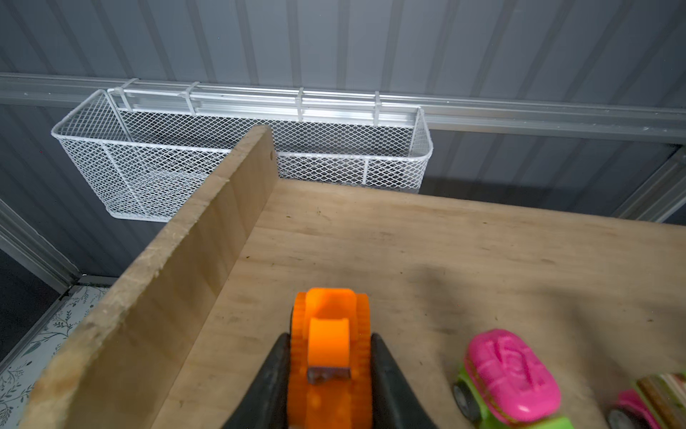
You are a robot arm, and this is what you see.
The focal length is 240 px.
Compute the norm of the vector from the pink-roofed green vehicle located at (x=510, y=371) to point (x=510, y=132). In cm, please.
30.4cm
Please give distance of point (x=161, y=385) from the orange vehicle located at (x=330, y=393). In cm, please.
8.8cm
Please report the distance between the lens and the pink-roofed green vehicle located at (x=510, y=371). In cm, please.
9.2cm
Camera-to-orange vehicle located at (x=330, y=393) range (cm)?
7.2cm
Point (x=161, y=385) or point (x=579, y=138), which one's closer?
point (x=161, y=385)
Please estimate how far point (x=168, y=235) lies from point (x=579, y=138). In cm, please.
47.9cm
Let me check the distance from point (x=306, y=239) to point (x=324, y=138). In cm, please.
18.5cm
